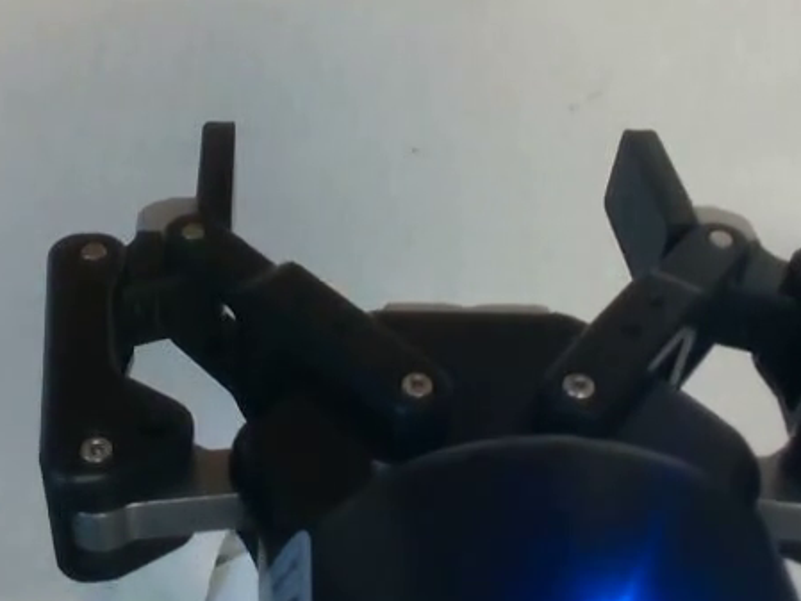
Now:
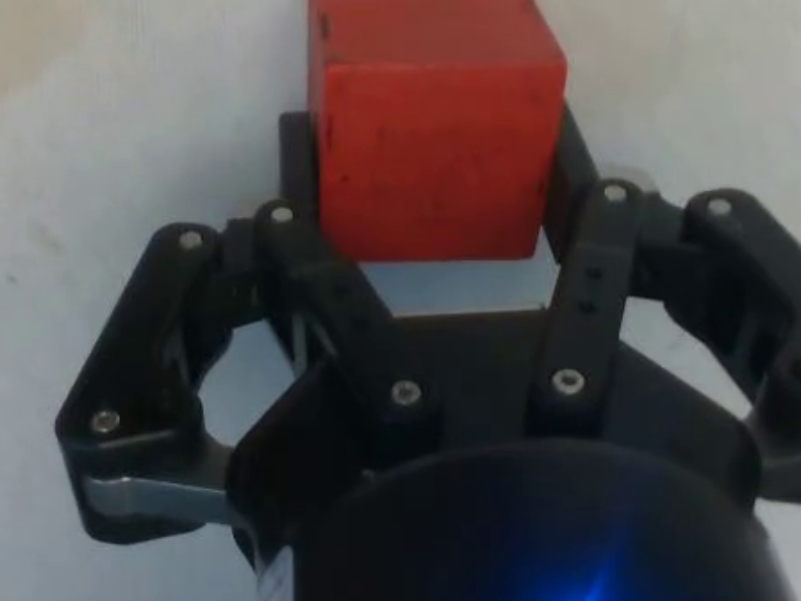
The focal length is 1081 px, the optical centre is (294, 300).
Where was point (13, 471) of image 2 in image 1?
[68, 18]
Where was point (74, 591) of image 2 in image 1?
[56, 148]
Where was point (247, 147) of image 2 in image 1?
out of view
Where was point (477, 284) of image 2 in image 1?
[472, 4]
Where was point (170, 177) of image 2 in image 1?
out of view
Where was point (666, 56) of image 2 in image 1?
out of view
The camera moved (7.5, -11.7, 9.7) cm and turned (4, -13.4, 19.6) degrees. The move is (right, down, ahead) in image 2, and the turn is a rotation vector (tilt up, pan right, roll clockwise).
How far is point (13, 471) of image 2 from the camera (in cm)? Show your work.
Match in image 1: (68, 18)
Lens distortion: small
Without the rotation = (68, 18) rotated by (-4, 13.4, -19.6) degrees = (256, 149)
Disparity in y = 149 - 471 = -322 px
Pixels from centre = 149 - 300 = -151 px
Depth = (focal length * move down - pixels from centre * move ahead) / disparity = (1081 * (-11.7) - (-151) * 9.7) / (-322) = (-12647.7 - (-1464.7)) / (-322) = -11183 / (-322) = 34.7 cm
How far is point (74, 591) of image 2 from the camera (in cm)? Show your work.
Match in image 1: (56, 148)
Lens distortion: small
Without the rotation = (56, 148) rotated by (-4, 13.4, -19.6) degrees = (285, 270)
Disparity in y = 270 - 591 = -321 px
Pixels from centre = 270 - 300 = -30 px
Depth = (focal length * move down - pixels from centre * move ahead) / disparity = (1081 * (-11.7) - (-30) * 9.7) / (-321) = (-12647.7 - (-291)) / (-321) = -12356.7 / (-321) = 38.5 cm
